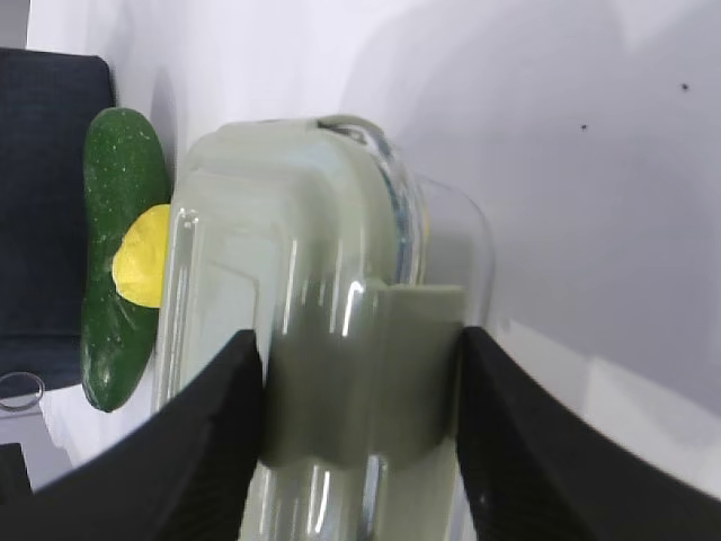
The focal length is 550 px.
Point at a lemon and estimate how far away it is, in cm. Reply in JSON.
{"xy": [139, 262], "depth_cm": 24.4}
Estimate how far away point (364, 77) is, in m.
0.194
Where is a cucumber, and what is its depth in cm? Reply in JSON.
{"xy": [124, 168], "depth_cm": 30.2}
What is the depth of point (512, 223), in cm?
14.5
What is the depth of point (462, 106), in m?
0.159
